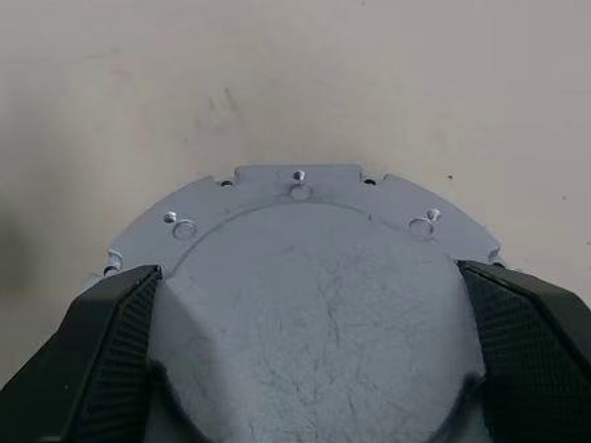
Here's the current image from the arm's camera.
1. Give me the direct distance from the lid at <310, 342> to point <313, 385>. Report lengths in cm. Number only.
0.7
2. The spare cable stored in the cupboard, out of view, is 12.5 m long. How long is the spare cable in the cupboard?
The spare cable is 12.5 m long.
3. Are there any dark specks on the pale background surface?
Yes, a few small dark specks are visible on it.
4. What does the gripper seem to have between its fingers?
A grey, round plate-like part
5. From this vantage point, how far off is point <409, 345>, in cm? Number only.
8.9
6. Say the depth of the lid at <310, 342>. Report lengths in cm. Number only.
8.8
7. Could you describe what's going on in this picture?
A grey, round plate-like part with notches and small holes along its rim sits against a plain, pale surface. Two dark, ridged gripper fingers reach in from the lower left and lower right, one on each side of it. The pale surface has a few small dark specks and faint smudges.
